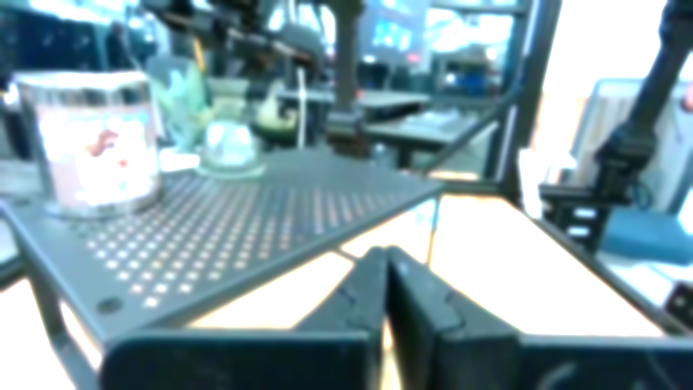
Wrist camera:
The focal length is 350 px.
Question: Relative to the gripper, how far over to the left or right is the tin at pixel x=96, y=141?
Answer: left 17.4 cm

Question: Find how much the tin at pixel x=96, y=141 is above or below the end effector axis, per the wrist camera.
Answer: up 1.4 cm

